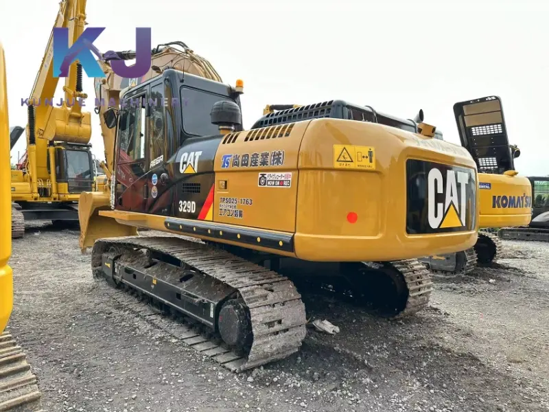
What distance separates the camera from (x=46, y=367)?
3.23 metres

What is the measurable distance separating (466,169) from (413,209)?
0.81 meters

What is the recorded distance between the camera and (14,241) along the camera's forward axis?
10.3 m

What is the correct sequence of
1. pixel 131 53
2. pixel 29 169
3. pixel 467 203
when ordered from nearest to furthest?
1. pixel 467 203
2. pixel 131 53
3. pixel 29 169

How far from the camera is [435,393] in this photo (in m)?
2.98

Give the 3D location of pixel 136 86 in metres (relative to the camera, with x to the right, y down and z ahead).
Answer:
(-1.56, -1.35, 4.84)

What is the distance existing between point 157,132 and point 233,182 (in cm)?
142

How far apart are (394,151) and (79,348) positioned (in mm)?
2985

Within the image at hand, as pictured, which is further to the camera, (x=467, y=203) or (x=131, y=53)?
(x=131, y=53)

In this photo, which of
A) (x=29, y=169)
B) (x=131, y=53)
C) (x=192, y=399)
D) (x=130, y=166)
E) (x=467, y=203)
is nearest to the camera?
(x=192, y=399)

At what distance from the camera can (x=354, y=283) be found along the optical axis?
15.4 feet

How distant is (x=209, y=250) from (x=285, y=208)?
4.91 ft

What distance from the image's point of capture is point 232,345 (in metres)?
3.44

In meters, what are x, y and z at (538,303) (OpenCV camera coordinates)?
(3.38, 1.25, 5.47)

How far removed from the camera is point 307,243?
2822 millimetres

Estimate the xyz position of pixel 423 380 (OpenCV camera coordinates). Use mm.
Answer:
(1107, 1291, 3174)

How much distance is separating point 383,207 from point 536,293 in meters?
4.50

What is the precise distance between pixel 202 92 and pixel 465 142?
4.27 meters

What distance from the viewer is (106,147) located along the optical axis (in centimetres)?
694

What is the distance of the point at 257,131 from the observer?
3381 millimetres

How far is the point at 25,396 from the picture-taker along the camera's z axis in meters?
1.83

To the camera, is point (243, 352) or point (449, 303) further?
point (449, 303)

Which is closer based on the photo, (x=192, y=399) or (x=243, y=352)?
(x=192, y=399)
